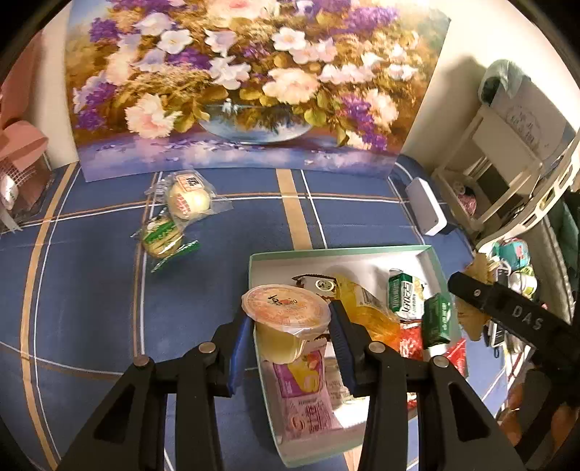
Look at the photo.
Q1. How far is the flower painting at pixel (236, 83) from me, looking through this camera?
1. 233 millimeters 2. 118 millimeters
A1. 1

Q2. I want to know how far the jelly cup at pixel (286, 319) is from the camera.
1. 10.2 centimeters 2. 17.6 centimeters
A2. 1

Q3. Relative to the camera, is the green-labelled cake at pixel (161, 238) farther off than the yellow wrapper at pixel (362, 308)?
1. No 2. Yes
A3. 2

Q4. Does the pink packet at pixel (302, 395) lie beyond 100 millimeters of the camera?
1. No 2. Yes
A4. 2

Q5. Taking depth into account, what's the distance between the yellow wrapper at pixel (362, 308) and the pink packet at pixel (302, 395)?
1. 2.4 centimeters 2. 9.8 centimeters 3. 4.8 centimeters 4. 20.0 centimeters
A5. 2

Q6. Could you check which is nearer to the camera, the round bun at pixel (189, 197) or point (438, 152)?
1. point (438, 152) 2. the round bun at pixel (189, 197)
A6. 2

